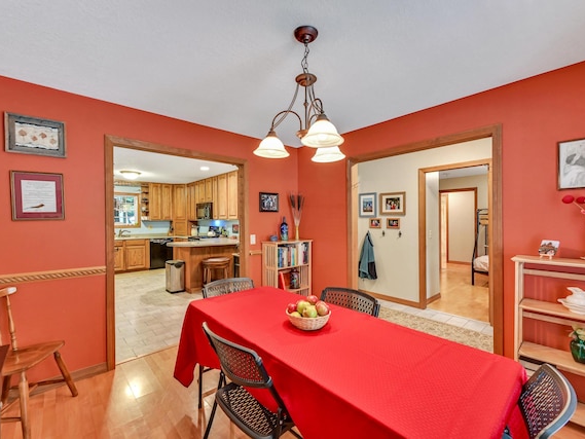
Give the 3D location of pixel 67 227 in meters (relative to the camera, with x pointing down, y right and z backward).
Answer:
(0.07, -1.91, -2.31)

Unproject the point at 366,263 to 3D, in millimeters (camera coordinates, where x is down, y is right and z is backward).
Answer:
(747, 1250, -4596)

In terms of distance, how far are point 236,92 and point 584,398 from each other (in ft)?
11.3

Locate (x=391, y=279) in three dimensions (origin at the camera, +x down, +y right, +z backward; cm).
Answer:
(98, 161, -445)

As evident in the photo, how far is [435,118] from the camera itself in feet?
8.58

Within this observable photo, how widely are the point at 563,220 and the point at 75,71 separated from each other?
371 centimetres

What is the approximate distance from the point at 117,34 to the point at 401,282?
4396 millimetres

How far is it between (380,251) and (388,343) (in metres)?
3.39

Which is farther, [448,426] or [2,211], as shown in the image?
[2,211]

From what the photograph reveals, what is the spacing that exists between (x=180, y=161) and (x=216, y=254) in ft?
6.16

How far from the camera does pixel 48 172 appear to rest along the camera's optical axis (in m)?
2.22

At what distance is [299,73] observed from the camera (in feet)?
6.59

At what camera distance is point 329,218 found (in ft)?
11.8

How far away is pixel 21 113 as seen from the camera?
210cm

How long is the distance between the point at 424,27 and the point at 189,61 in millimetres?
1487

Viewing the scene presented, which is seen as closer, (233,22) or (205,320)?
(233,22)

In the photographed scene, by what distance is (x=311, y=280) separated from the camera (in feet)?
12.5

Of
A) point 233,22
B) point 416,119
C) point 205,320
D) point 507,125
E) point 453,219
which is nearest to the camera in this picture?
point 233,22

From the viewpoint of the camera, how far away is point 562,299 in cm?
191

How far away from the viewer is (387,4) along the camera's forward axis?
1387 millimetres

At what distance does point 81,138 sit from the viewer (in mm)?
2356

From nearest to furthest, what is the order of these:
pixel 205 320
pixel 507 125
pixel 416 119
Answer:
pixel 205 320 < pixel 507 125 < pixel 416 119

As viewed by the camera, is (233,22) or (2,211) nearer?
(233,22)
